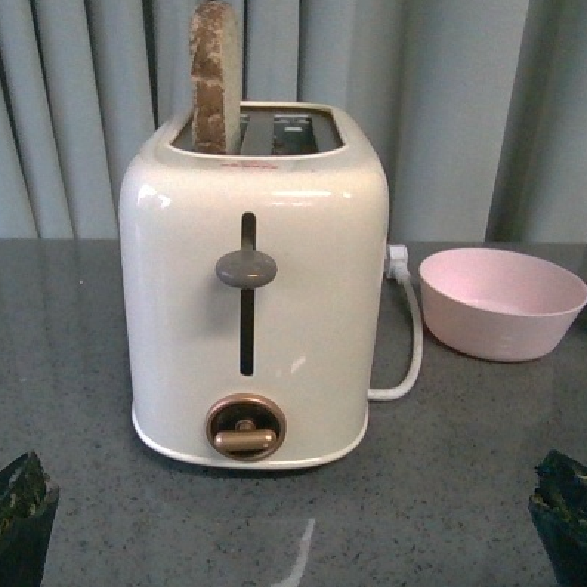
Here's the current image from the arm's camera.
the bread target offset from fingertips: 2 centimetres to the left, 5 centimetres up and 25 centimetres forward
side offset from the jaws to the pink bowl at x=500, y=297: 21 centimetres to the right
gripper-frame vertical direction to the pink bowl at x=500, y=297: down
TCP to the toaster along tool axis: 15 centimetres
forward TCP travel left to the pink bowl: 36 centimetres
